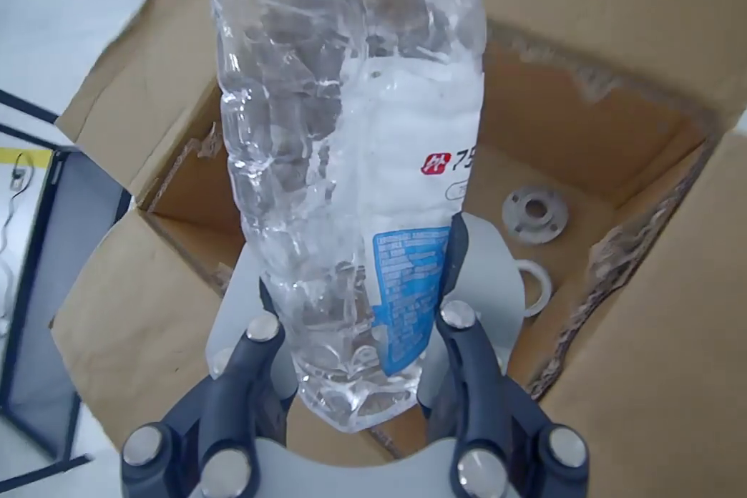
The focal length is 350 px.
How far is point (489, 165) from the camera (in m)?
0.338
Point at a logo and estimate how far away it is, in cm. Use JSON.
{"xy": [434, 165], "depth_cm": 8.4}
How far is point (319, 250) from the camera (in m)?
0.089
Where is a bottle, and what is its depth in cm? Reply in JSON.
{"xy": [351, 28], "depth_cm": 6.9}
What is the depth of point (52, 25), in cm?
184.3
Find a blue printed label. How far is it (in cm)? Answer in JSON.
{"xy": [408, 257], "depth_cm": 9.2}
